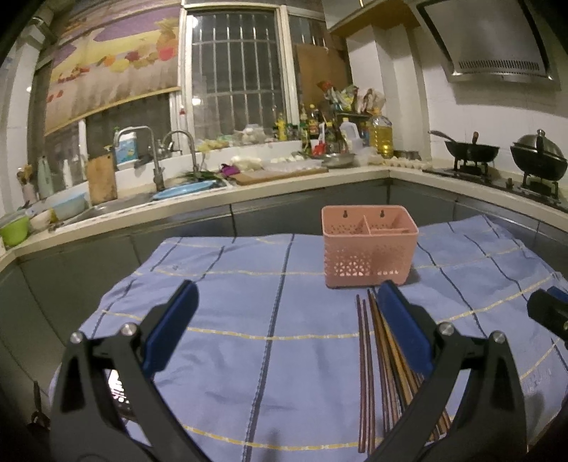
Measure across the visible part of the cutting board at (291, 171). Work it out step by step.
Actual span ≈ 39.0 cm
Opposite edges: (234, 180), (325, 167)
Span in the image = √((325 − 234)² + (180 − 167)²) = 92 px
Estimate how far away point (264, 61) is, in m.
1.282
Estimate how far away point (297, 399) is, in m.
0.186
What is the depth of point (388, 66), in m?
1.070
